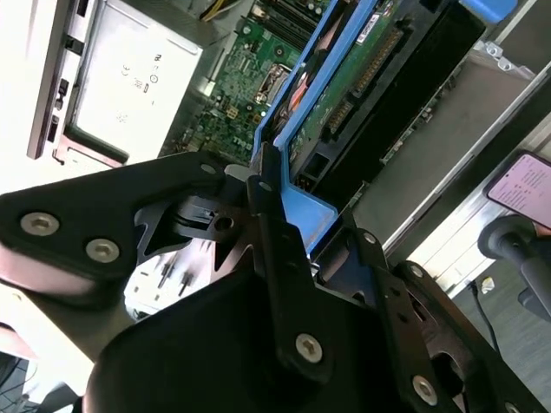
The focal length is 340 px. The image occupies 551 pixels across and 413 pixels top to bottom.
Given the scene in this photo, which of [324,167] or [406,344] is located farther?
[324,167]

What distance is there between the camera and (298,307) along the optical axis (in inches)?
2.82

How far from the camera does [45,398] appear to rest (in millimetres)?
2038

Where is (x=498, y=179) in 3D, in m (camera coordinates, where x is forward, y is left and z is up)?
(0.471, -0.308, 0.038)

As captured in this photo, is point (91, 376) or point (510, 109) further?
point (510, 109)

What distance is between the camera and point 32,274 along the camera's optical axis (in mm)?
62

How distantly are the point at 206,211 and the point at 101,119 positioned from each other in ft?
0.801

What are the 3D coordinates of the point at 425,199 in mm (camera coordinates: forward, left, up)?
(316, -138, 6)

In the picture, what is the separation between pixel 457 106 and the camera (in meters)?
0.373

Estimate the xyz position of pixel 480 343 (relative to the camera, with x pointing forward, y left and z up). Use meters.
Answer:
(0.097, -0.058, -0.039)

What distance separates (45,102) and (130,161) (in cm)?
7.9

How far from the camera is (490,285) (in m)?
1.692

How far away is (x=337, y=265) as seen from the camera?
0.127m

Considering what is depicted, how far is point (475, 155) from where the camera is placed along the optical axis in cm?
29.1

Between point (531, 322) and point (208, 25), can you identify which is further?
point (531, 322)

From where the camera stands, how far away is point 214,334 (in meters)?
0.065

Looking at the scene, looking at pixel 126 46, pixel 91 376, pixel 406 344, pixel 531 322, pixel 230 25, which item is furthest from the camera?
pixel 531 322

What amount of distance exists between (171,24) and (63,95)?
0.105 m

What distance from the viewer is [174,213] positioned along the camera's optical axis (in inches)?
3.96

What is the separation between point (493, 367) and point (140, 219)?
0.325 feet

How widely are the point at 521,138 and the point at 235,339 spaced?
12.11 inches

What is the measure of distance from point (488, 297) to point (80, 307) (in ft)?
6.779

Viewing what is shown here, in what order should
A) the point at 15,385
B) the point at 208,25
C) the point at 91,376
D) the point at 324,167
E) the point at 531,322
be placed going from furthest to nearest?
the point at 15,385
the point at 531,322
the point at 208,25
the point at 324,167
the point at 91,376
